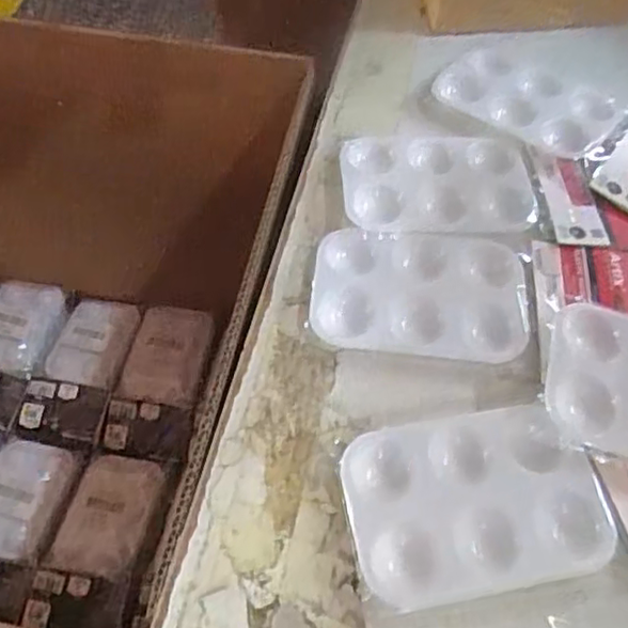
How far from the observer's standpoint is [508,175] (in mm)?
448

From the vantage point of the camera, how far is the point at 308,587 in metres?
0.329

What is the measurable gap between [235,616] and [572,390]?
0.201m

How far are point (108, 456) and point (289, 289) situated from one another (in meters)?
0.450

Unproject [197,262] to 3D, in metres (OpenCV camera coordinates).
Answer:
(-0.152, -0.068, 0.890)

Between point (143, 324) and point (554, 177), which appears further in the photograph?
point (143, 324)

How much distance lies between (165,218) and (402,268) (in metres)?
0.494

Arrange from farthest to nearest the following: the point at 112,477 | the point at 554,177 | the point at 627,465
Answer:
the point at 112,477 > the point at 554,177 > the point at 627,465

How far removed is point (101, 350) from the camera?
0.827 metres

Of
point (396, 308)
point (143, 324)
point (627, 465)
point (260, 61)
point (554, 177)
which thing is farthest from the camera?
point (143, 324)

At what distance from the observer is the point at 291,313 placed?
0.409 metres

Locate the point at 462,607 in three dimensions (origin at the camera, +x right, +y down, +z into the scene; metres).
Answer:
(0.067, 0.132, 0.319)

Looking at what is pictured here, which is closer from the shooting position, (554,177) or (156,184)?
(554,177)

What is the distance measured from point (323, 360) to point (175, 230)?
0.511 meters

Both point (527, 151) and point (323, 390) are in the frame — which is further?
point (527, 151)

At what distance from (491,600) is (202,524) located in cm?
14.1

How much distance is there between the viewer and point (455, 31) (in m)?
0.543

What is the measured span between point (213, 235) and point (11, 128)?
25.5 centimetres

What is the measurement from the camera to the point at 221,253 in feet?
2.874

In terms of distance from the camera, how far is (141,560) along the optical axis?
27.71 inches

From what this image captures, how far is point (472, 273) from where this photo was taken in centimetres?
40.9

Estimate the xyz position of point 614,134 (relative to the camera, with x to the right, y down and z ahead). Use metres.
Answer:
(0.205, -0.123, 0.470)

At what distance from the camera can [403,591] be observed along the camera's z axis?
0.321 meters
